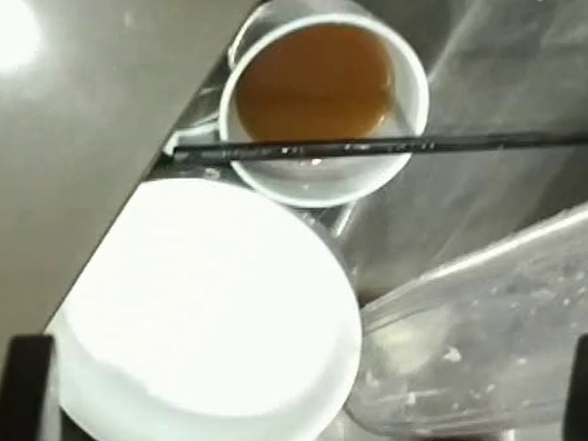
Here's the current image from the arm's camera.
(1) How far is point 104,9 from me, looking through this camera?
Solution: About 0.264 m.
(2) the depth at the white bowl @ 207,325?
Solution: Maybe 0.478 m.
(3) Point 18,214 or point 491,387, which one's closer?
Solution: The closer one is point 18,214.
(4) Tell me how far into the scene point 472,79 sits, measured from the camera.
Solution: Somewhere near 0.491 m.
